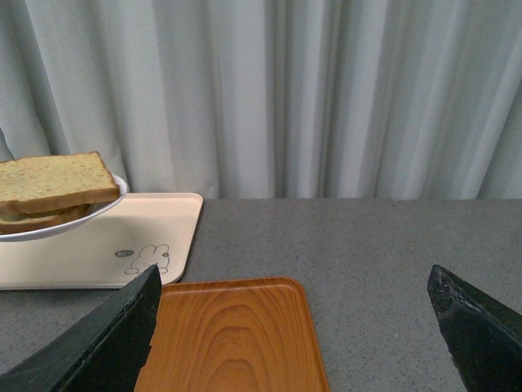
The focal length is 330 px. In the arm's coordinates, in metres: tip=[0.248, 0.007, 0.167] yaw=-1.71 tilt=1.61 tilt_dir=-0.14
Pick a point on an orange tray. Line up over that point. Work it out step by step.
Orange tray: at (232, 335)
Where the gripper would land: below the image
Offset right in the image ≈ -0.051 m
Offset up in the image ≈ 0.198 m
Image right, in the arm's axes = (cos(yaw), sin(yaw)) = (cos(-1.71), sin(-1.71)) = (-0.139, -0.990)
Image up, in the arm's axes = (-sin(yaw), cos(yaw)) = (0.990, -0.139)
Move = offset right × image right + offset up × image up = -0.051 × (-0.139, -0.990) + 0.198 × (0.990, -0.139) = (0.203, 0.023) m
Target = tip + move = (0.248, 0.007) + (0.203, 0.023) = (0.451, 0.030) m
Distance to move = √(0.203² + 0.023²) = 0.204 m
Lined up to begin with (within 0.02 m)? 0.204 ≥ 0.02, so no
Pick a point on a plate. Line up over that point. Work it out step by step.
Plate: at (96, 208)
Where the gripper would land: below the image
Offset right in the image ≈ -0.227 m
Offset up in the image ≈ 0.288 m
Image right, in the arm's axes = (cos(yaw), sin(yaw)) = (cos(-1.71), sin(-1.71)) = (-0.139, -0.990)
Image up, in the arm's axes = (-sin(yaw), cos(yaw)) = (0.990, -0.139)
Move = offset right × image right + offset up × image up = -0.227 × (-0.139, -0.990) + 0.288 × (0.990, -0.139) = (0.317, 0.185) m
Target = tip + move = (0.248, 0.007) + (0.317, 0.185) = (0.565, 0.192) m
Distance to move = √(0.317² + 0.185²) = 0.367 m
Lined up to begin with (within 0.02 m)? 0.367 ≥ 0.02, so no
